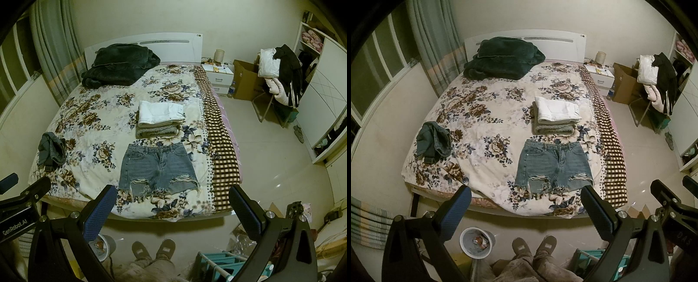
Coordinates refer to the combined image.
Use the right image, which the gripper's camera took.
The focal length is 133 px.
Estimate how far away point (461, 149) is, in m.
0.888
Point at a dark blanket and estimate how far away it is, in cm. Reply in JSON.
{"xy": [503, 57], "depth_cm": 131.0}
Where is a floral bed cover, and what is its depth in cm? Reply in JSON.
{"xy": [490, 122], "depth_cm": 101.9}
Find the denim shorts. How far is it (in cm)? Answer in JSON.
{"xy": [553, 166], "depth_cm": 80.0}
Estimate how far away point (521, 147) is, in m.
0.886
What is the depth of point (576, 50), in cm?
156.3
